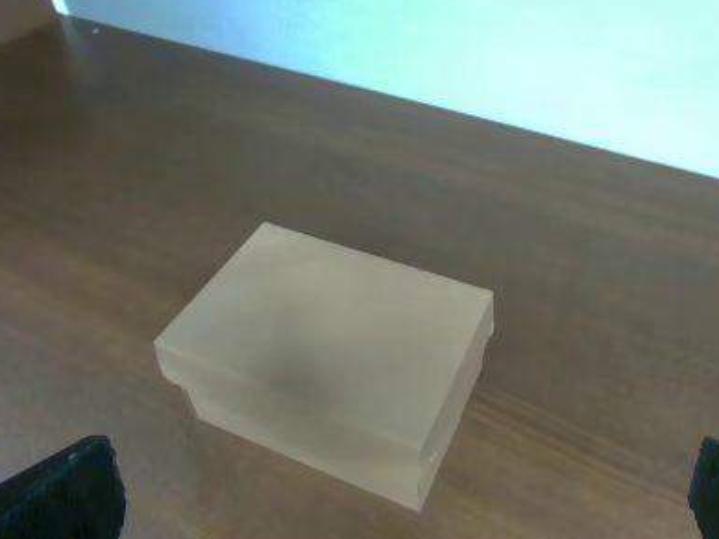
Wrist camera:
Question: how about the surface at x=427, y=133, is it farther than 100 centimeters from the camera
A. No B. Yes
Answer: A

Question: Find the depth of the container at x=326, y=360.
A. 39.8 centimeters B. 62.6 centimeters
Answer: A

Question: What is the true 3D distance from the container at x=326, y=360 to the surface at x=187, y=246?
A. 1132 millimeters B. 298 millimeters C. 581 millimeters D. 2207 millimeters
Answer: B

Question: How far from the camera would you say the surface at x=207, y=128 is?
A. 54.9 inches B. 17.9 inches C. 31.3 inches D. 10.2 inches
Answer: C

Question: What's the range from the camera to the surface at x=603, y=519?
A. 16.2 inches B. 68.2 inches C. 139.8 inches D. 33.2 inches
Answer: A

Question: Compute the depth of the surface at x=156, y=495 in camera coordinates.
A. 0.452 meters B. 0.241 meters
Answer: A

